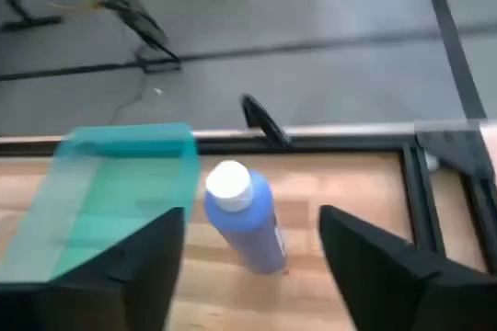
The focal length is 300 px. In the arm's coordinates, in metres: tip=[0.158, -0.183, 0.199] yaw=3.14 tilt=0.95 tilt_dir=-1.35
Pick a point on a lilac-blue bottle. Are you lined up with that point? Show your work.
Lilac-blue bottle: pixel (245, 218)
Where the gripper would land if lowered vertically: (307, 298)
Gap right in the picture ≈ -0.025 m
Gap up in the picture ≈ 0.033 m
Picture right, in the arm's axes = (cos(yaw), sin(yaw)) = (cos(3.14), sin(3.14)) = (-1.000, 0.002)
Picture up, in the arm's axes = (-sin(yaw), cos(yaw)) = (-0.002, -1.000)
Move = gap right * picture right + gap up * picture up = -0.025 * (-1.000, 0.002) + 0.033 * (-0.002, -1.000) = (0.025, -0.033) m
New position = tip + move = (0.158, -0.183) + (0.025, -0.033) = (0.183, -0.216) m
Distance to move = sqrt(0.025^2 + (-0.033)^2) = 0.041 m
Lined up (within 0.02 m)? 0.041 >= 0.02, so no
